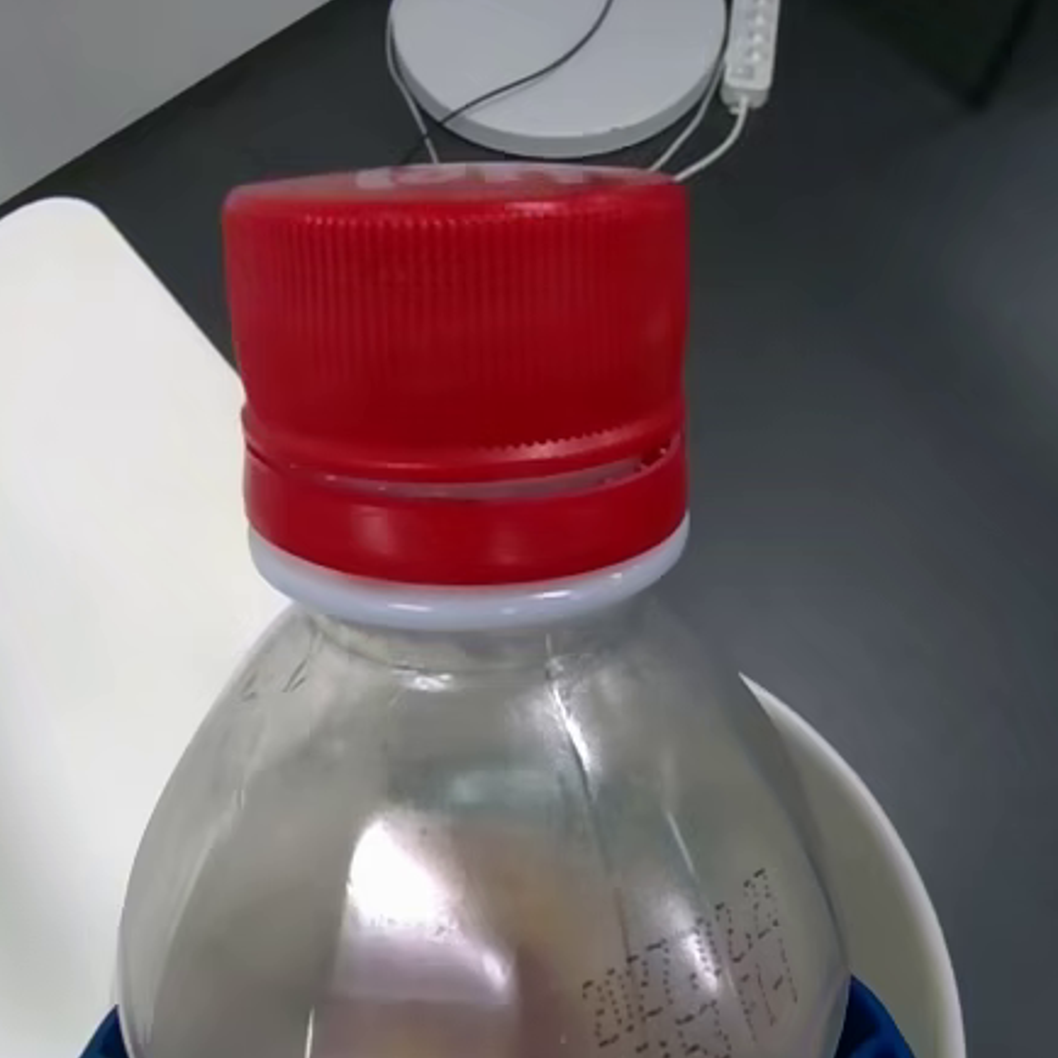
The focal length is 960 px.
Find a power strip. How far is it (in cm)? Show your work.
Pixel: (754, 20)
Endpoints: (731, 28), (777, 34)
Apparent size = sqrt((777 - 731)**2 + (34 - 28)**2) = 46 px
Actual size ~ 7.8 cm
Distance = focal length * actual size / apparent size = 960 * 7.8 / 46 = 162.8 cm
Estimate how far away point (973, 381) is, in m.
1.36
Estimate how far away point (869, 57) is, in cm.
162.5
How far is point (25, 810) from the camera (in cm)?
49.0
